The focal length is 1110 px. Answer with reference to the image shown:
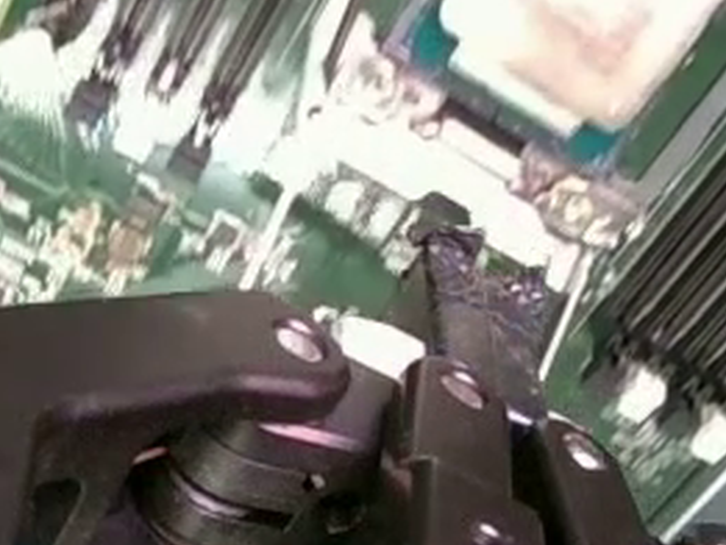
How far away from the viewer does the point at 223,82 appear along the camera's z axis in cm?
21.5

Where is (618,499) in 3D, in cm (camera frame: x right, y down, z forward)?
(2.9, 2.5, 12.2)

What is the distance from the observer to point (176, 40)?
21.0cm

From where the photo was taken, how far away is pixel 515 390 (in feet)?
0.45

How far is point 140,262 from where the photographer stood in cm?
23.6

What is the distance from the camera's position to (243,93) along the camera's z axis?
0.22m

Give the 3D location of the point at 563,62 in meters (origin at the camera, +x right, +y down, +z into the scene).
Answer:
(0.037, -0.038, 0.207)

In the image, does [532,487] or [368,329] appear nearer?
[532,487]

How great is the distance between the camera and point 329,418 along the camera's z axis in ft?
0.38

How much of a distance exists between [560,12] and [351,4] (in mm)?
38

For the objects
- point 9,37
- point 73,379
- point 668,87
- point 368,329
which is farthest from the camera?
point 668,87

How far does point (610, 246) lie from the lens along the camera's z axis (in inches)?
9.10

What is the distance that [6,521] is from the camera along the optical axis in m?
0.07

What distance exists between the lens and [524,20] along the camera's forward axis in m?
0.20

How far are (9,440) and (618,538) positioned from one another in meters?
0.06

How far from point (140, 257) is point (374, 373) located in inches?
4.55

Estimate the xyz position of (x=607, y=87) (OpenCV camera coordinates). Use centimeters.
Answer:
(4.5, -3.4, 20.9)

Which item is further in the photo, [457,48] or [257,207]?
[257,207]

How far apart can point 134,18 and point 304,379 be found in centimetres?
11.8

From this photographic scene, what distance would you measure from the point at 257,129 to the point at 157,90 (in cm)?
2.2

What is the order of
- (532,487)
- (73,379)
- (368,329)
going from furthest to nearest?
(368,329) → (532,487) → (73,379)

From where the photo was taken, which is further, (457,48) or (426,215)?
(426,215)

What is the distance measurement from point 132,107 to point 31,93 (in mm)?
27
